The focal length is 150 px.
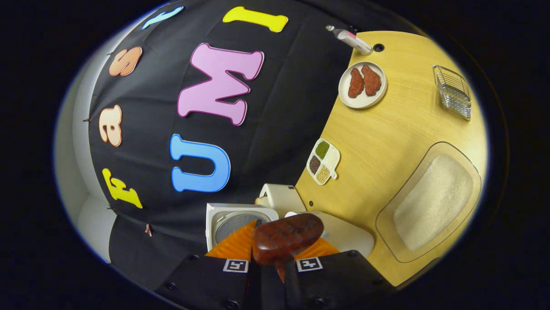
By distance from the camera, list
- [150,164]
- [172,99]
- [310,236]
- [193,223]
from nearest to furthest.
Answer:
[310,236] → [172,99] → [150,164] → [193,223]

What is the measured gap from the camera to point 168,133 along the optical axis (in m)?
0.50

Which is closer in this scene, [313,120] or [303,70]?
[303,70]

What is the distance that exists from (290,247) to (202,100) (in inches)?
23.45

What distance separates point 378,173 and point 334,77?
1.745 feet

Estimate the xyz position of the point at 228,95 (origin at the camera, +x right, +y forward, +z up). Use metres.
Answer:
(-0.180, 0.508, 0.262)

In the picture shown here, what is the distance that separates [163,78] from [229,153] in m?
0.50

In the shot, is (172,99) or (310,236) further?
(172,99)

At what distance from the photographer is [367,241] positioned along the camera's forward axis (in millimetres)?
216

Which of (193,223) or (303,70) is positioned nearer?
(303,70)

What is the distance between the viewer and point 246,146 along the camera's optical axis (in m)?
0.62

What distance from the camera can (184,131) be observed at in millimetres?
519

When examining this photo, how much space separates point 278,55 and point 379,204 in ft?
2.26

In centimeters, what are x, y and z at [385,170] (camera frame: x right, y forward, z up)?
(28.4, 29.4, -4.4)

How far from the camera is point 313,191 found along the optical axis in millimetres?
576

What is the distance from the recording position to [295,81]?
541 millimetres

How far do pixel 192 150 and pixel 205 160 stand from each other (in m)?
0.08

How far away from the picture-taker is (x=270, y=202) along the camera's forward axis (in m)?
0.54

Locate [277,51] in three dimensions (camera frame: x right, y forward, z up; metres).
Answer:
(0.014, 0.461, 0.489)

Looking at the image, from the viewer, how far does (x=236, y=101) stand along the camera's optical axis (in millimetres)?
527

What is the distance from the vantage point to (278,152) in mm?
674

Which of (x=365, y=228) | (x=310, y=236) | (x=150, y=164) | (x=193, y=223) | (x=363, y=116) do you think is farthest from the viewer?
(x=193, y=223)

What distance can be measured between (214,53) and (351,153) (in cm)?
66.3
